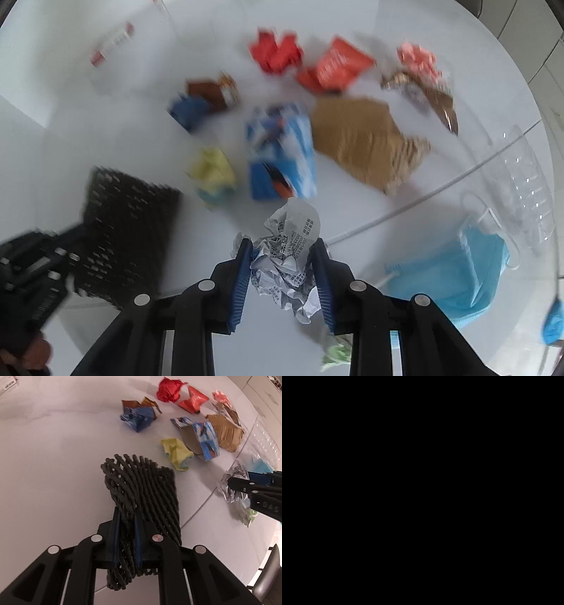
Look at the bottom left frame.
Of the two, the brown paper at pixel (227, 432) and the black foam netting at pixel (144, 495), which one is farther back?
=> the brown paper
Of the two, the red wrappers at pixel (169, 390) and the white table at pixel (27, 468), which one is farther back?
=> the red wrappers
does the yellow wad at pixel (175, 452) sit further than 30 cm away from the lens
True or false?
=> false
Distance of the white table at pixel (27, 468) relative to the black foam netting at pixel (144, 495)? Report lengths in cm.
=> approx. 18.0 cm
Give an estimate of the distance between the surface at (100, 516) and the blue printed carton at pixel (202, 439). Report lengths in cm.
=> approx. 18.6 cm
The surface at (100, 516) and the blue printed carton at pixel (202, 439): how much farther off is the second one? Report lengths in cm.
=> approx. 2.5 cm
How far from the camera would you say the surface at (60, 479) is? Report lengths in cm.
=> approx. 16.4 cm
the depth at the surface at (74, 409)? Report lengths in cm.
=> approx. 19.6 cm
